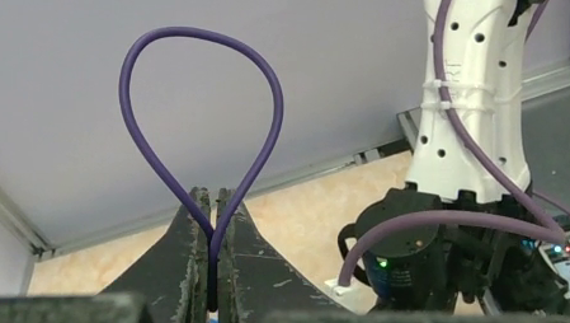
Is pixel x=471, y=177 nearer to the camera than pixel x=427, y=272, or the other way round? Tell me briefly.
Answer: Pixel x=427, y=272, I think.
What's the as-the-crow-flies distance from pixel x=293, y=185 to pixel x=401, y=174? No need to be exact. Tell me briefly.
Answer: Estimated: 18 cm.
Give me the depth of pixel x=287, y=210. No need to be exact. Answer in a sentence.
Answer: Pixel x=287, y=210 sits about 90 cm away.
Quick one: depth of pixel x=293, y=185? No need to be exact. Tell me briefly.
Answer: Somewhere near 94 cm.
From the camera, how far is pixel x=302, y=137? No need to be exact. Tell me briefly.
Answer: 96 cm, roughly.
Measure the straight-line distance from pixel x=427, y=272 to pixel x=208, y=71. No need to be exact. Tell me briefly.
Answer: About 55 cm.
Looking at this photo, what's the depth of pixel x=208, y=71? No need to be exact. Tell me briefly.
Answer: Around 85 cm.
How far away does pixel x=401, y=174 sit from the point where this was shot? No need to be exact. Answer in a sentence.
Answer: Pixel x=401, y=174 sits about 88 cm away.
